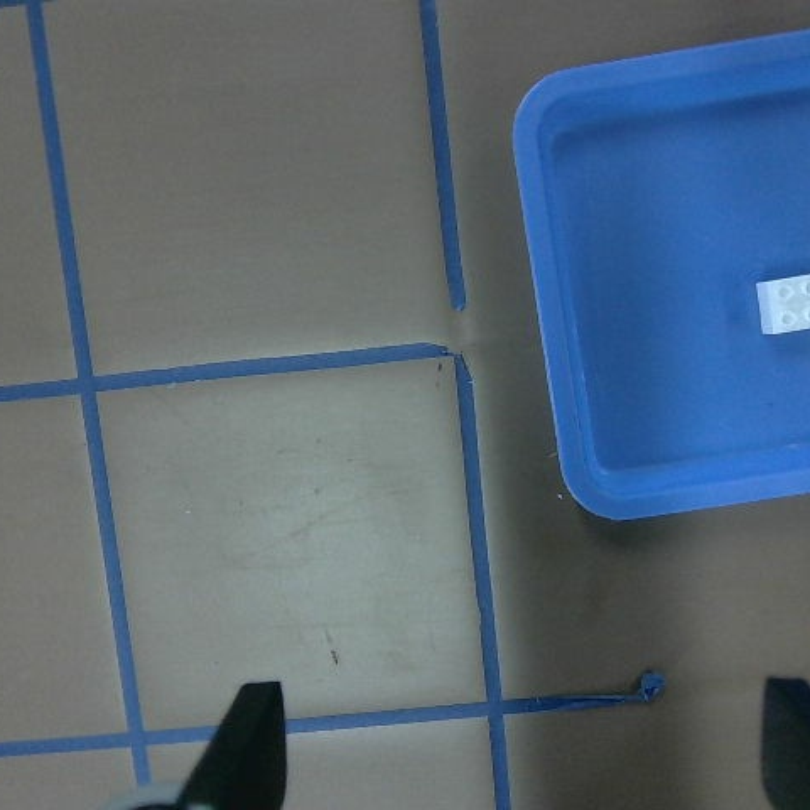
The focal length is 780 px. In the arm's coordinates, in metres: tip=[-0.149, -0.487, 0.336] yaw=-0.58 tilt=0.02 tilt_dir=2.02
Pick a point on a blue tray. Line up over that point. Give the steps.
Blue tray: pixel (704, 172)
Spot straight below the gripper: (496, 446)
Offset right in the image ~ 0.130 m
Offset up in the image ~ 0.171 m
Image right, in the arm's axes = (cos(yaw), sin(yaw)) = (cos(-0.58), sin(-0.58)) = (0.836, -0.548)
Image up, in the arm's axes = (-sin(yaw), cos(yaw)) = (0.548, 0.836)
Move = offset right * image right + offset up * image up = 0.130 * (0.836, -0.548) + 0.171 * (0.548, 0.836) = (0.202, 0.072) m
Goal = tip + move = (-0.149, -0.487) + (0.202, 0.072) = (0.053, -0.415) m
Length of the move = sqrt(0.202**2 + 0.072**2) = 0.214 m
Already lined up (within 0.02 m)? 0.214 >= 0.02, so no
